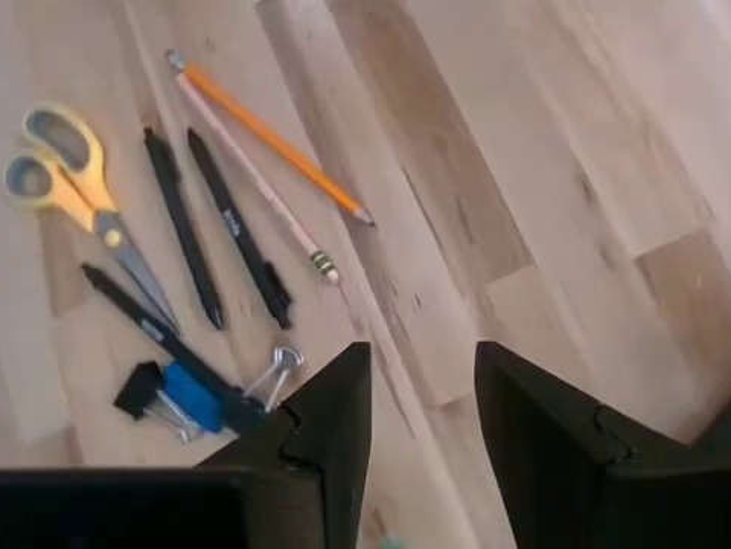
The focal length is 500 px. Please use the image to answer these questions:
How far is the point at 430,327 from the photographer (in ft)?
0.903

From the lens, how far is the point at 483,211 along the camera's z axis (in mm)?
274

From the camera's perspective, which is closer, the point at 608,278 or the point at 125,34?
the point at 608,278

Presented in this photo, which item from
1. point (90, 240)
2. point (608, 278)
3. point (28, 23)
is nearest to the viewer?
point (608, 278)

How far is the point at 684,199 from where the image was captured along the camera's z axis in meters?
0.247

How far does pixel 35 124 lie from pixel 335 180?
0.777 ft

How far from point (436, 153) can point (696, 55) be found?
14.4 cm

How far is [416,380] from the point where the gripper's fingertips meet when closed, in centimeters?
17.1

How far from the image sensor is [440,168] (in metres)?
0.283

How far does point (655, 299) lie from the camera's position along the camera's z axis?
0.245m

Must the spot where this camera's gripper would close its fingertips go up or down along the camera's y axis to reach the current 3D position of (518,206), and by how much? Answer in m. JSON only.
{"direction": "up", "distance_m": 0.056}

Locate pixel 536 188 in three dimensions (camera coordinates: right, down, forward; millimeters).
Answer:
(94, -47, 268)

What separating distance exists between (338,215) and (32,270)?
229 mm

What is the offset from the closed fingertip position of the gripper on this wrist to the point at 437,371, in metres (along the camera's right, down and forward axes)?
(0.025, 0.034, 0.163)

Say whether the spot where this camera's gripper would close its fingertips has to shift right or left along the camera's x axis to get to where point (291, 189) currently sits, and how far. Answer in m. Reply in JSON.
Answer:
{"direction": "left", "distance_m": 0.060}

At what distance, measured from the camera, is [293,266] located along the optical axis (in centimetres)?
30.2

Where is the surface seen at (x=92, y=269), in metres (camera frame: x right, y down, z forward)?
(-0.183, -0.004, 0.337)

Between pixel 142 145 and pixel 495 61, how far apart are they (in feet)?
0.779

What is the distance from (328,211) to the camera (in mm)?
300

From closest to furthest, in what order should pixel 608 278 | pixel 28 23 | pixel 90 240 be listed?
pixel 608 278 < pixel 90 240 < pixel 28 23

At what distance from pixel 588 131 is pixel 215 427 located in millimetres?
272

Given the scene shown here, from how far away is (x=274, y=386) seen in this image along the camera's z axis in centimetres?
29.6

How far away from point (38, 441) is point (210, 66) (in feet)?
0.909

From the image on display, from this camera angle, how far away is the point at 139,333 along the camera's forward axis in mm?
326

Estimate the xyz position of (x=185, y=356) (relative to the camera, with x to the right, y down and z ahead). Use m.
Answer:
(-0.111, 0.050, 0.309)

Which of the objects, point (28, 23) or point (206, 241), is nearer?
point (206, 241)

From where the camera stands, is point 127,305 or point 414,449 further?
point 127,305
